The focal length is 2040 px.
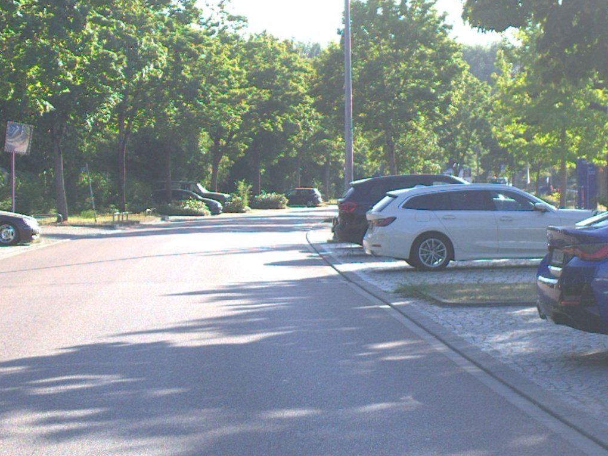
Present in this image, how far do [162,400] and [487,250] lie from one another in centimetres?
2035

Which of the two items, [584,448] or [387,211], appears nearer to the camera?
[584,448]

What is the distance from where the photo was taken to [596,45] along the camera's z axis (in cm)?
2590

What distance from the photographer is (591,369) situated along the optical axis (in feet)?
54.5

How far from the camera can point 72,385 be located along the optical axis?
51.0 ft

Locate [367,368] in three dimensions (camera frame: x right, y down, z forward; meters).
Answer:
(0.53, 1.16, 17.10)

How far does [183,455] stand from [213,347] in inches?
297

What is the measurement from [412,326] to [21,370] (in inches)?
240

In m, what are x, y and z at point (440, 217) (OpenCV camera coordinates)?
(2.31, -0.18, 34.51)

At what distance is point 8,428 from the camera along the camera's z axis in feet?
41.9

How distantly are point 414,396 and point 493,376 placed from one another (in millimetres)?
1806

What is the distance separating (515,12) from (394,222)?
908cm

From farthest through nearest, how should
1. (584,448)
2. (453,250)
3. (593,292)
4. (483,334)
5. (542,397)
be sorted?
(453,250) → (483,334) → (593,292) → (542,397) → (584,448)

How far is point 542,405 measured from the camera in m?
14.3

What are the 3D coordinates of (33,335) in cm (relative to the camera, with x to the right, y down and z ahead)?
(-278, 110, 2090)

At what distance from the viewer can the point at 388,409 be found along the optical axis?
45.7 ft

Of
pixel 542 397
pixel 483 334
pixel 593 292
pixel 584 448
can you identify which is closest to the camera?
pixel 584 448

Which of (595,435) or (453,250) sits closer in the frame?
(595,435)

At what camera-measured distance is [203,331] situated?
21296 millimetres

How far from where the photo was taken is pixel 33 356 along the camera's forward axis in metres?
18.2

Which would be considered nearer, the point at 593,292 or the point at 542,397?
the point at 542,397

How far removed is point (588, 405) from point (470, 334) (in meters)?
6.34

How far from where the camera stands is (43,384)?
15504mm
